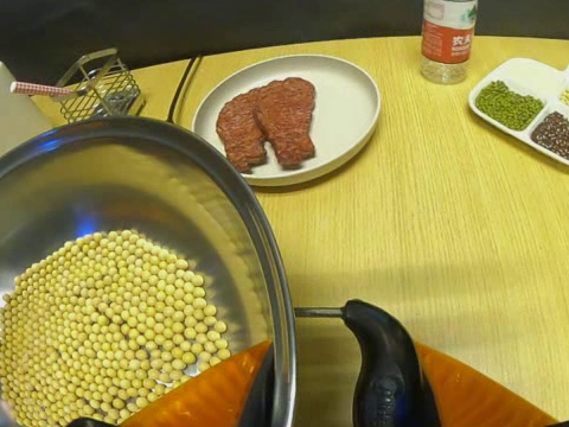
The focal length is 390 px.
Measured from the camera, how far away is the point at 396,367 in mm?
110

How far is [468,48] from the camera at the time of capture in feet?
1.153

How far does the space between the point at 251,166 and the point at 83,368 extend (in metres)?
0.267

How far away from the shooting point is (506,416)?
0.074 meters

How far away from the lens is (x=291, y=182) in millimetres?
345

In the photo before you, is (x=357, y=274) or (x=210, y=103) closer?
(x=357, y=274)

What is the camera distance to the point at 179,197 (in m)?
0.209

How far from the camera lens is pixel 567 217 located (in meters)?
0.266

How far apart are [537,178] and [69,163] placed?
0.388m

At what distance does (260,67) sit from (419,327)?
14.85 inches

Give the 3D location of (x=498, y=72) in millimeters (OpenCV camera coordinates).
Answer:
(248, -187, 366)

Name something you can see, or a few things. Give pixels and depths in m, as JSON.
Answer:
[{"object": "pot", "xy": [93, 195], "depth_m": 0.235}, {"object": "bottle", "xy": [449, 5], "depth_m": 0.308}]

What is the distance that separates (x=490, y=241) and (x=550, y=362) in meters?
0.125

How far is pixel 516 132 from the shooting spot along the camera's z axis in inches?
12.32

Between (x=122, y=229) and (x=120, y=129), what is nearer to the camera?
(x=120, y=129)

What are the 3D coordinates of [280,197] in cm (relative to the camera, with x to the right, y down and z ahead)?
(-0.4, -1.7, 36.1)

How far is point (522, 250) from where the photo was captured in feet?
0.867

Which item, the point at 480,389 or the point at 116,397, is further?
the point at 116,397
